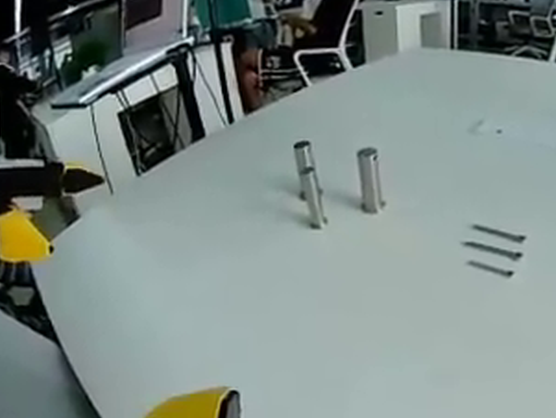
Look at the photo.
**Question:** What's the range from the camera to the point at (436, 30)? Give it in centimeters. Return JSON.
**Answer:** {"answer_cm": 350}

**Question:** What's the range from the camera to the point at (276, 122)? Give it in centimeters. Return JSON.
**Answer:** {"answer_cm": 70}

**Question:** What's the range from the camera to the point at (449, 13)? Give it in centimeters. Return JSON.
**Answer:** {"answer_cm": 341}

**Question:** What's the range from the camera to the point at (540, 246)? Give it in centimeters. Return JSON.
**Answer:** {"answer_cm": 28}

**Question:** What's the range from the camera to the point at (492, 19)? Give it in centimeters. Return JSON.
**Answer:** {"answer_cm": 413}

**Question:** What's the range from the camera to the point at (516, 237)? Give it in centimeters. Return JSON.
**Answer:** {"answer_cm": 30}

